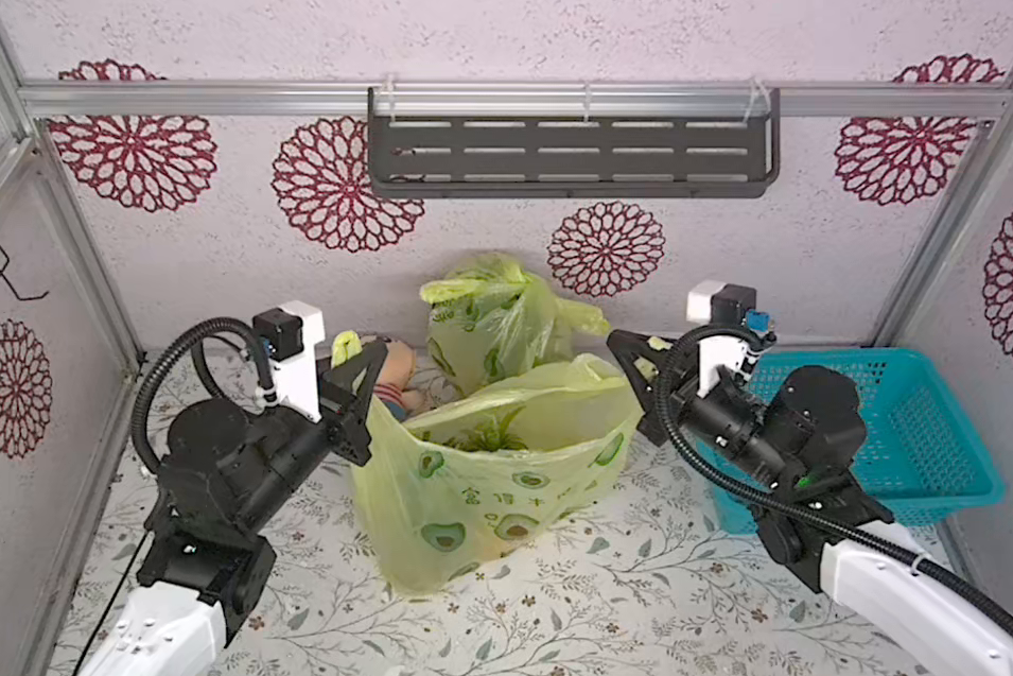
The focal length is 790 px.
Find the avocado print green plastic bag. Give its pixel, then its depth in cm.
(493, 319), 96.8 cm
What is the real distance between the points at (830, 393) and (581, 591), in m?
0.466
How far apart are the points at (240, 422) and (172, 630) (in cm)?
14.7
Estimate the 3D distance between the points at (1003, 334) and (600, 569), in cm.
59.7
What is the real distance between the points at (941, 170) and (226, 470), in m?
1.007
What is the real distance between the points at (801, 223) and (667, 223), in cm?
19.0
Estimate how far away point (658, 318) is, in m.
1.249
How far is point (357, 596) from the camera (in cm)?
97.8
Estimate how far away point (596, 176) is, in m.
0.954
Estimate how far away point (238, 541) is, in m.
0.598
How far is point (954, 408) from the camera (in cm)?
103.5
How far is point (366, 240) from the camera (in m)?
1.126
